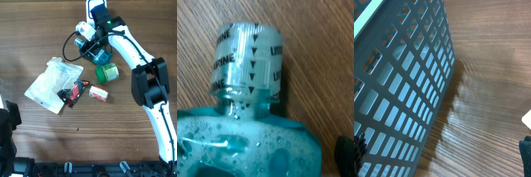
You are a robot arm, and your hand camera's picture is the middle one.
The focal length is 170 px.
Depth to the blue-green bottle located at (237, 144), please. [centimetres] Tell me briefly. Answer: Somewhere near 6.5 centimetres.
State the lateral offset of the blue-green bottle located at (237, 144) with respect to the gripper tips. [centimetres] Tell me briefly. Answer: From here, 0.5 centimetres to the left.
